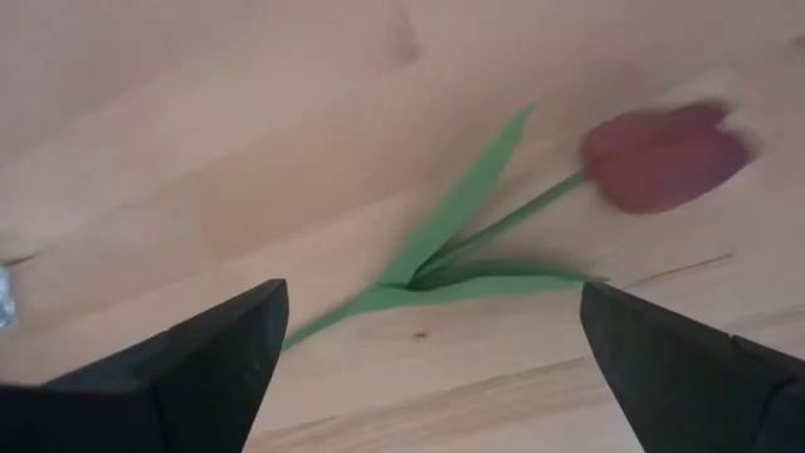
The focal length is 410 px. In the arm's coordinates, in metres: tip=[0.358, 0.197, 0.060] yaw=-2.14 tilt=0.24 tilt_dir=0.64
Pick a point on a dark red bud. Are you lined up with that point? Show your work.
Dark red bud: at (660, 156)
Spot straight below the gripper: (460, 227)
Error right in the image ≈ 0.067 m
Error up in the image ≈ 0.032 m
Image right, in the arm's axes = (cos(yaw), sin(yaw)) = (cos(-2.14), sin(-2.14)) = (-0.539, -0.842)
Image up, in the arm's axes = (-sin(yaw), cos(yaw)) = (0.842, -0.539)
Move = error right × image right + error up × image up = 0.067 × (-0.539, -0.842) + 0.032 × (0.842, -0.539) = (-0.009, -0.074) m
Goal = tip + move = (0.358, 0.197) + (-0.009, -0.074) = (0.349, 0.123) m
Length of the move = √((-0.009)² + (-0.074)²) = 0.075 m
Lined up (within 0.02 m)? 0.075 ≥ 0.02, so no
